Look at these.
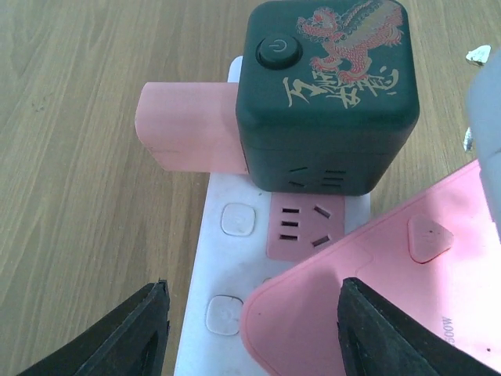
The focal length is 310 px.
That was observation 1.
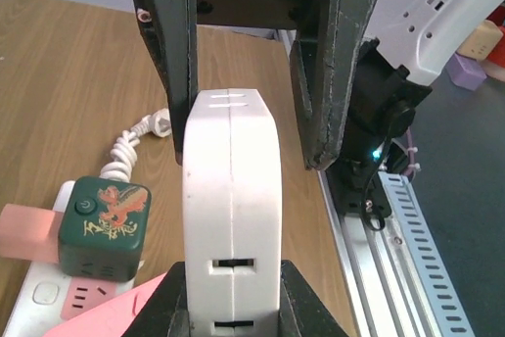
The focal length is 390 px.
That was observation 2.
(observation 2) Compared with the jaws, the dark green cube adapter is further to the left in the image.
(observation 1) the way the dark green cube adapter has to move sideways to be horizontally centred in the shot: left.
